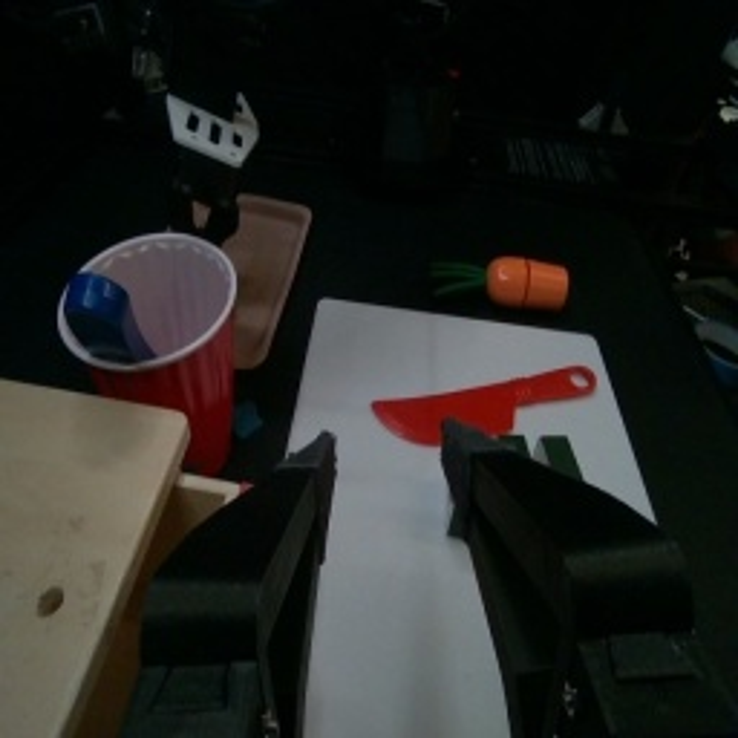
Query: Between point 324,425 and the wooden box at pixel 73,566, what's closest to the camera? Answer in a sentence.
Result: Looking at point 324,425 and the wooden box at pixel 73,566, what sits nearer the lens is the wooden box at pixel 73,566.
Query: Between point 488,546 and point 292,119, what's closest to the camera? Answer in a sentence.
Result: Looking at point 488,546 and point 292,119, what sits nearer the lens is point 488,546.
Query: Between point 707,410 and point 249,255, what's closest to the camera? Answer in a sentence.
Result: Looking at point 707,410 and point 249,255, what sits nearer the lens is point 707,410.
